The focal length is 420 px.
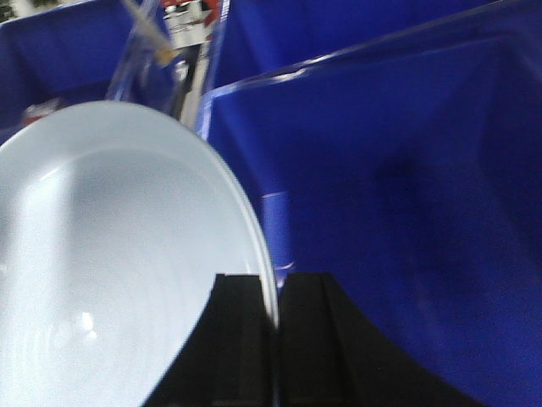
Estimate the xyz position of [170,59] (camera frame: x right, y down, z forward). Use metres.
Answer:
(-0.167, -0.218, 0.704)

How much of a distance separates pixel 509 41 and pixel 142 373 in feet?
1.540

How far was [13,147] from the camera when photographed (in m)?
0.161

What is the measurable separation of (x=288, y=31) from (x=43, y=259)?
2.333ft

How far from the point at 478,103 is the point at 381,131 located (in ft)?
0.365

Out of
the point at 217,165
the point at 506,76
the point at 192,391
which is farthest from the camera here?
the point at 506,76

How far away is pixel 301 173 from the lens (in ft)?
1.865

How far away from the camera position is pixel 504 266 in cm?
43.9

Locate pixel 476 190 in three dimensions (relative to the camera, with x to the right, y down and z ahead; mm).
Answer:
(253, 1, 517)

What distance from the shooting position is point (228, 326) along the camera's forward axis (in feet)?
0.303

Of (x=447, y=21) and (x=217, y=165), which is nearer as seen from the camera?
(x=217, y=165)

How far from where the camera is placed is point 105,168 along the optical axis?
0.161 metres

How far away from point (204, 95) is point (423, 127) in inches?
10.63

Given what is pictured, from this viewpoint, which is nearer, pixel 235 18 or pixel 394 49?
pixel 394 49

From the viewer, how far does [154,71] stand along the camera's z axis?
72.6 cm

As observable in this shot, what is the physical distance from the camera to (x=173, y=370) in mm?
78

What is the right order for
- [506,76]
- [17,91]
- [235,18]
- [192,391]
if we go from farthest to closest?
[17,91] → [235,18] → [506,76] → [192,391]

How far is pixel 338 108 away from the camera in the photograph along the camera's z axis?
0.503 meters

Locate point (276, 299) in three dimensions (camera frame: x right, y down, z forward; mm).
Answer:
(2, 28, 106)

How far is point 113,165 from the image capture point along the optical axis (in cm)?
15.9

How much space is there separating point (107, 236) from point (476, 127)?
1.574 ft

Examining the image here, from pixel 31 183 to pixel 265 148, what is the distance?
38.4 cm

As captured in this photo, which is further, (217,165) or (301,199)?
(301,199)
